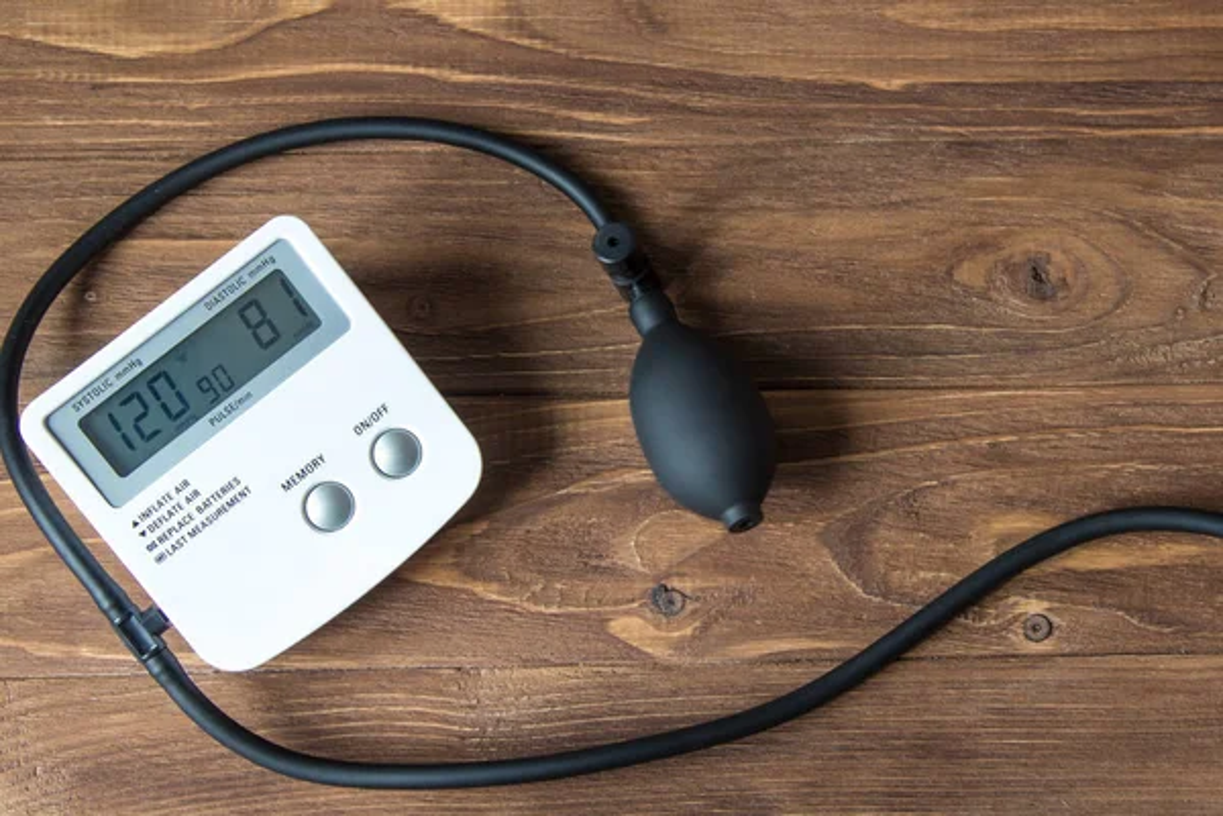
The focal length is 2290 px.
The black rubber bulb appears at a camera distance of 80 cm.
The digital display screen near 200,372 and the tube connector near 624,260 are 16 cm apart.
Measured point to point, the point at 39,172 and the black rubber bulb near 700,419 are 27 cm apart.
The distance of the point at 1124,345 from the point at 901,700 is about 15 cm.
The actual distance between the point at 461,215 and the white electronic tonometer near 257,449 is close to 12 cm.
The distance between the lens and the tube connector near 624,260 is 80 cm.
The depth of the digital display screen is 82 cm.
In this image, the depth of the white electronic tonometer is roughly 82 cm.
